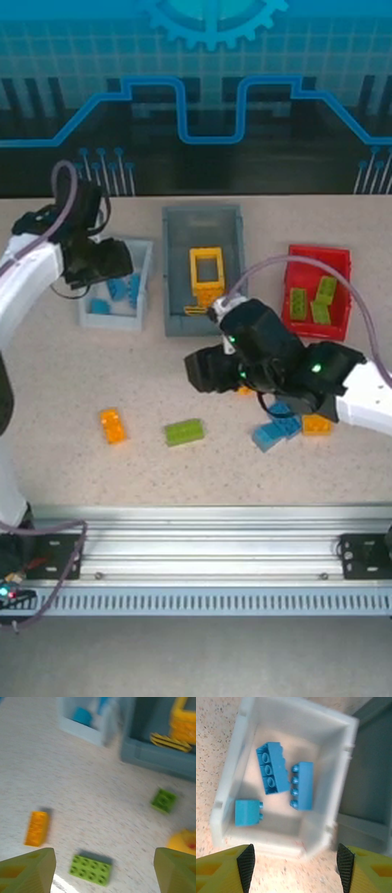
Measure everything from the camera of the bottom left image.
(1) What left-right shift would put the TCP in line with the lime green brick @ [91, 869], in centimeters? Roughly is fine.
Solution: 2 left
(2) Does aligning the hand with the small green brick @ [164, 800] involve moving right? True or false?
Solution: True.
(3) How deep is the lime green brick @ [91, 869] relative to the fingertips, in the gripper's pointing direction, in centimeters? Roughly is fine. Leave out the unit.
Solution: 10
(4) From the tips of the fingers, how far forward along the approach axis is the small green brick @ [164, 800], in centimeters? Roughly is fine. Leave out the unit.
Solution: 15
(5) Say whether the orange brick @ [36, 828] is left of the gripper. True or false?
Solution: True.
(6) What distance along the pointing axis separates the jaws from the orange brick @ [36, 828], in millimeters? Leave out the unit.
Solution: 170
